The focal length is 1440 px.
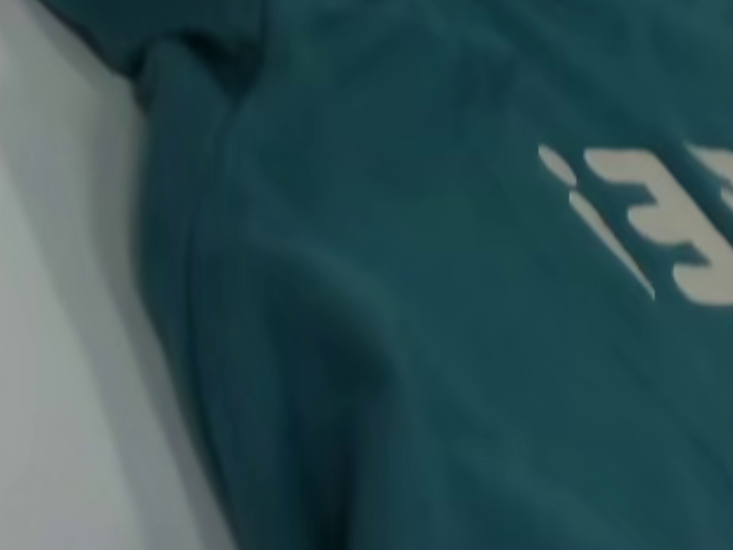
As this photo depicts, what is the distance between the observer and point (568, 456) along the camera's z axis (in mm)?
272

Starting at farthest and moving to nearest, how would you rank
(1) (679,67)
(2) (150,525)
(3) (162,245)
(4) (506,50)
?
(1) (679,67)
(4) (506,50)
(3) (162,245)
(2) (150,525)

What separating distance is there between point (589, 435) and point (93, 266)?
3.94 inches

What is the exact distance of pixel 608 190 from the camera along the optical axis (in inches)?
14.14

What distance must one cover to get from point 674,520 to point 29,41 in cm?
15.8

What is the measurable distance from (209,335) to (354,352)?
0.97 inches

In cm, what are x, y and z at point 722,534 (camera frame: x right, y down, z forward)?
(6.8, 5.0, 27.7)

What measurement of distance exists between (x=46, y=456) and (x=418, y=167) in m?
0.118

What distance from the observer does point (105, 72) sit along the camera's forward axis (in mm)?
299

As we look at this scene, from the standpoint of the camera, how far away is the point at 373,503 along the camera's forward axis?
0.226 metres

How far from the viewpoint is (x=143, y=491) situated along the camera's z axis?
22.7 cm

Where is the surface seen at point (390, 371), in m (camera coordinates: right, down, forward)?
(0.004, 0.016, 0.243)

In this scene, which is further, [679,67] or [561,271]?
[679,67]

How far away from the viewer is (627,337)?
12.35 inches

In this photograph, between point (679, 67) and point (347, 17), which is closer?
point (347, 17)

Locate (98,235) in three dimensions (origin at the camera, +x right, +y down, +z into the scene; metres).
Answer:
(-0.048, -0.007, 0.263)

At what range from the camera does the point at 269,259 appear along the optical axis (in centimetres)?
24.8

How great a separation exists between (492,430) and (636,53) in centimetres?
20.0

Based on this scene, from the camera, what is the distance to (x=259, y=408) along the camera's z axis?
0.237m

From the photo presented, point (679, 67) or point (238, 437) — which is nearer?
point (238, 437)

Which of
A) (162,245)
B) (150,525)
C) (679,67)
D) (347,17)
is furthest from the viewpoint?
(679,67)

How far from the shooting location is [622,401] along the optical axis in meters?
0.295

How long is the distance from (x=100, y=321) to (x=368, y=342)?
0.151 feet
